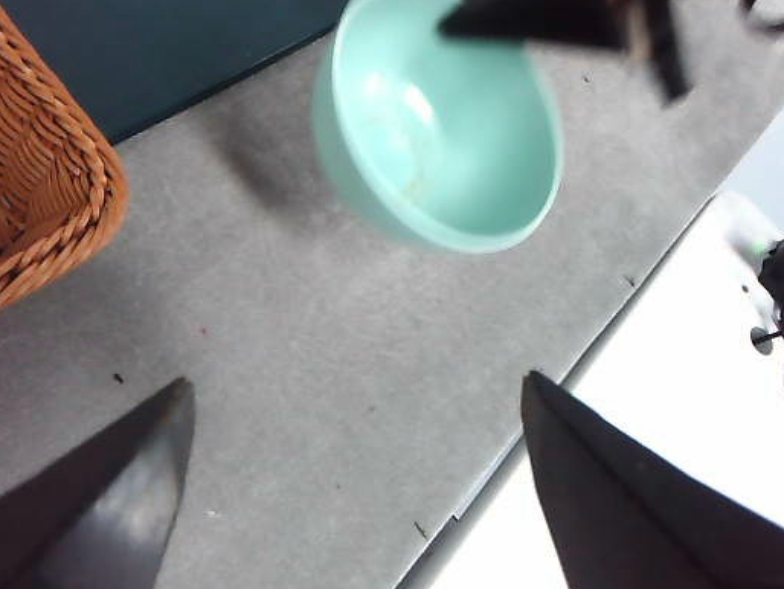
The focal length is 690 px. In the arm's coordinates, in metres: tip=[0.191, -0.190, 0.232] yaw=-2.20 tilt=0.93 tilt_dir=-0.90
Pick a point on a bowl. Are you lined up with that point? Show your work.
Bowl: at (438, 136)
Going straight down, the gripper lands at: (198, 534)
Error right in the image: about 0.098 m
Error up in the image: about 0.193 m
Image right, in the arm's axes = (cos(yaw), sin(yaw)) = (cos(-2.20), sin(-2.20)) = (-0.589, -0.808)
Image up, in the arm's axes = (-sin(yaw), cos(yaw)) = (0.808, -0.589)
Move = error right * image right + error up * image up = 0.098 * (-0.589, -0.808) + 0.193 * (0.808, -0.589) = (0.098, -0.193) m
Target = tip + move = (0.191, -0.190) + (0.098, -0.193) = (0.289, -0.383) m
Distance to move = sqrt(0.098^2 + (-0.193)^2) = 0.216 m
Lined up (within 0.02 m)? 0.216 >= 0.02, so no
